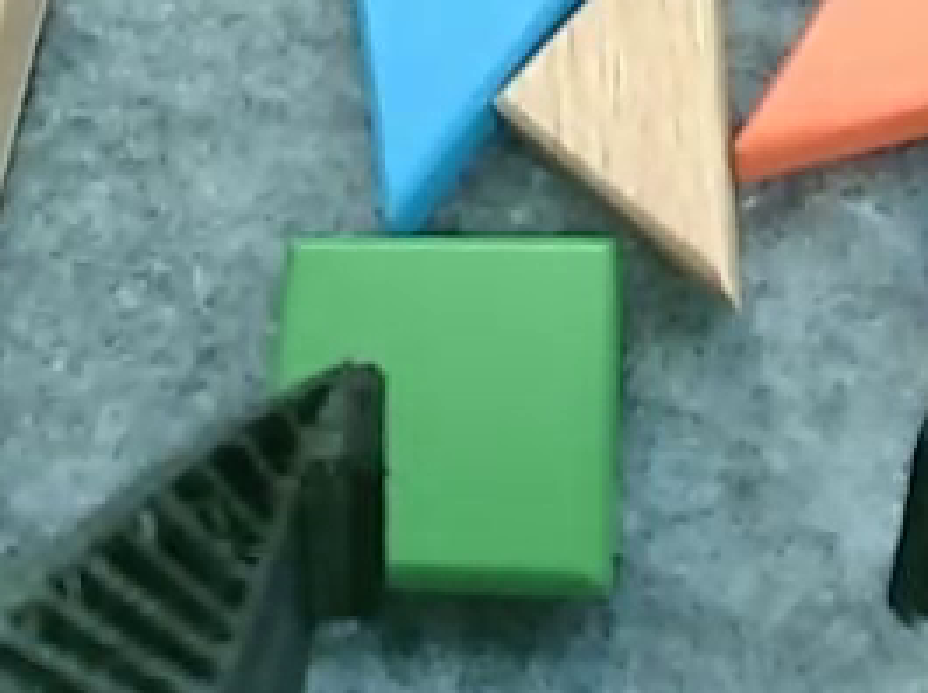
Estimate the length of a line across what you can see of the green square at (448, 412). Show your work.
Actual size ~ 3.4 cm
Endpoints: (448, 239), (448, 589)
Size in the image = 589 - 239 = 350 px
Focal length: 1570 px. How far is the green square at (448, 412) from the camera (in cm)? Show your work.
Distance from the camera = focal length * actual size / size in the image = 1570 * 3.4 / 350 = 15.3 cm
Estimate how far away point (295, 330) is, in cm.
16.1
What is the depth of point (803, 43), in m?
0.162
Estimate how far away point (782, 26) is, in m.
0.173
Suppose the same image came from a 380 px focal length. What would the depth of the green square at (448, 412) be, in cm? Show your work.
Distance from the camera = focal length * actual size / size in the image = 380 * 3.4 / 350 = 3.7 cm
